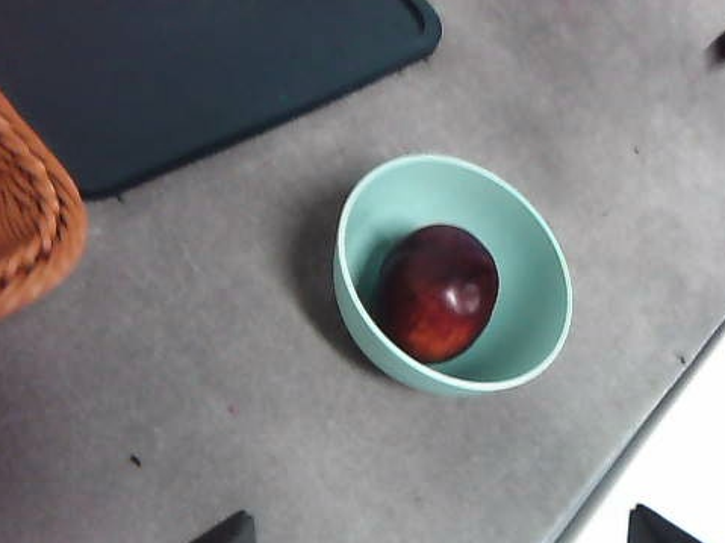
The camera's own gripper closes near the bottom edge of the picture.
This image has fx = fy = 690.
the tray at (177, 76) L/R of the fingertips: Left.
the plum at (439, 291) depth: 12.2 inches.
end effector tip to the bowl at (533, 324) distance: 9.2 inches.
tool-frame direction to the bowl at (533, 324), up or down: Down.
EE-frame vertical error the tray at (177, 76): Up by 3.3 inches.
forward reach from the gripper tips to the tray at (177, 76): 10.8 inches.
